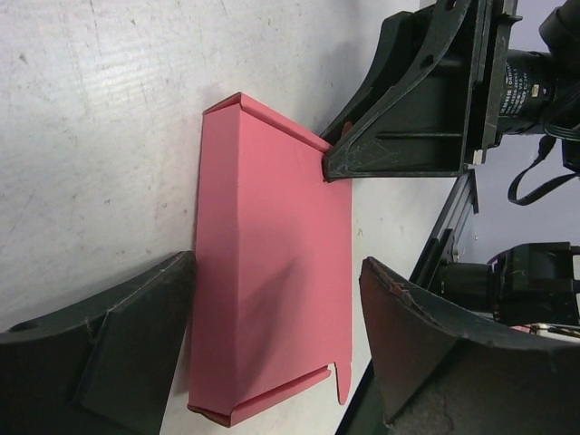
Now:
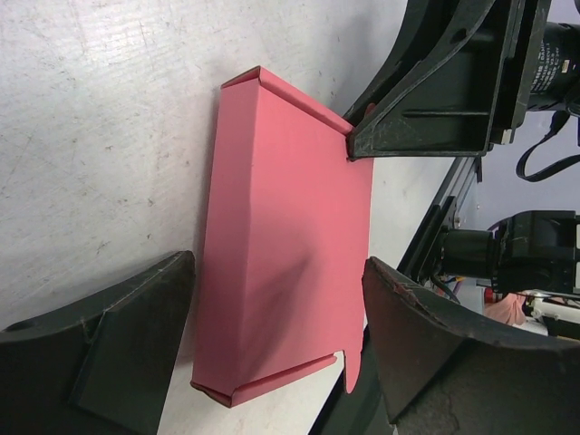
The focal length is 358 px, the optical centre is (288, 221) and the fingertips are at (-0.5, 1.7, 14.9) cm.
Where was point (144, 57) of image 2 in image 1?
[144, 113]
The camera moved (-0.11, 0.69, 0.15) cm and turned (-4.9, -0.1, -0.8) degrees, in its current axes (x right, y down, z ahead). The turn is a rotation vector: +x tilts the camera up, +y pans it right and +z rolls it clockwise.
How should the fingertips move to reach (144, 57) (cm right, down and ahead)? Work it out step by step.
Same point in image 1: (144, 113)
Lens distortion: small
Without the rotation = (144, 113) rotated by (4.9, 0.1, 0.8) degrees = (142, 77)
Parallax in y = 77 - 57 = 20 px
Pixels from centre = 77 - 221 = -144 px
Depth = (focal length * move down - pixels from centre * move ahead) / parallax = (358 * 0.69 - (-144) * 0.15) / 20 = (247.02 - (-21.6)) / 20 = 268.62 / 20 = 13.4 cm
Right of the camera = (x - centre x) * depth / focal length = (144 - 288) * 13.4 / 358 = -5.4 cm
Down from the camera = (y - centre y) * depth / focal length = (57 - 221) * 13.4 / 358 = -6.1 cm
From the fingertips = (right, down, depth) - fingertips = (-5.4, -6.1, 13.4) - (-0.5, 1.7, 14.9) = (-4.9, -7.8, -1.5) cm
Between the fingers? no
